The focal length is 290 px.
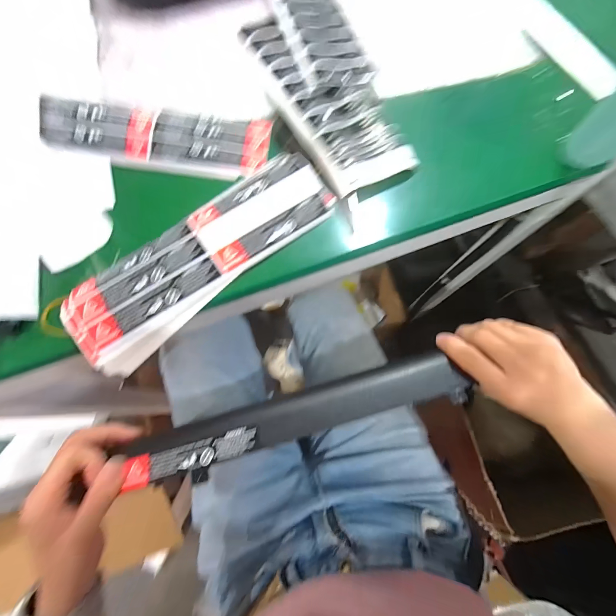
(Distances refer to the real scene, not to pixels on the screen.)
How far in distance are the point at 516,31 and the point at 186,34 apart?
448mm

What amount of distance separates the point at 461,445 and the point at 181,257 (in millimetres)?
779

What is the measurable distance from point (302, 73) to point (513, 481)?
40.55 inches

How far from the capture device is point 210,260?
25.6 cm

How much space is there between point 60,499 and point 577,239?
1.493 m

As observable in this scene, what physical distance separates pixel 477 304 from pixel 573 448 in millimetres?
825

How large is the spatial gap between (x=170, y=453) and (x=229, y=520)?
7.06 inches

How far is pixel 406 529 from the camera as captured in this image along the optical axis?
31.8cm

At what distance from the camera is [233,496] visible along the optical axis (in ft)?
1.207

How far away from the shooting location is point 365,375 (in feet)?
0.896

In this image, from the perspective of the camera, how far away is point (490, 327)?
271mm

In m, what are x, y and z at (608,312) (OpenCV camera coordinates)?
(1.118, 0.017, 1.064)

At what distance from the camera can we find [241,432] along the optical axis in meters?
0.252

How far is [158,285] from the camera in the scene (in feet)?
0.804

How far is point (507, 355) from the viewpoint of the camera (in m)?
0.246

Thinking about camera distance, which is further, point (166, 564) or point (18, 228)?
point (166, 564)

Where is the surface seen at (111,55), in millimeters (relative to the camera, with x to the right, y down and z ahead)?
(-226, -290, 329)

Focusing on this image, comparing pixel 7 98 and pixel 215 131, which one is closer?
pixel 215 131

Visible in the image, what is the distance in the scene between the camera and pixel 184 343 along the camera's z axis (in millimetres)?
422

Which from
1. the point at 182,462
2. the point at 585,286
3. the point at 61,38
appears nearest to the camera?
the point at 182,462

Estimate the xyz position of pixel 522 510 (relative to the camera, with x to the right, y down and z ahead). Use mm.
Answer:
(567, 538, 757)

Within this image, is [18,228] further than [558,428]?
Yes

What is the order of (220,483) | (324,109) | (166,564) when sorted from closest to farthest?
(324,109) → (220,483) → (166,564)
